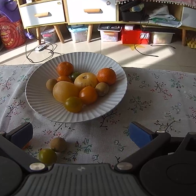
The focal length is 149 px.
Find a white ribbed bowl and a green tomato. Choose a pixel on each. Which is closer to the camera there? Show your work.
White ribbed bowl: at (42, 101), depth ≈ 28.5 cm
Green tomato: at (47, 156), depth ≈ 20.2 cm
Comparison: 20.2 < 28.5
Closer to the camera: green tomato
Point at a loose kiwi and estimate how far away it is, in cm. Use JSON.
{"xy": [58, 144], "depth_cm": 21.7}
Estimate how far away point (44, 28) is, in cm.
117.1
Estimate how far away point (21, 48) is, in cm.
126.8
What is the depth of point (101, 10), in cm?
96.7
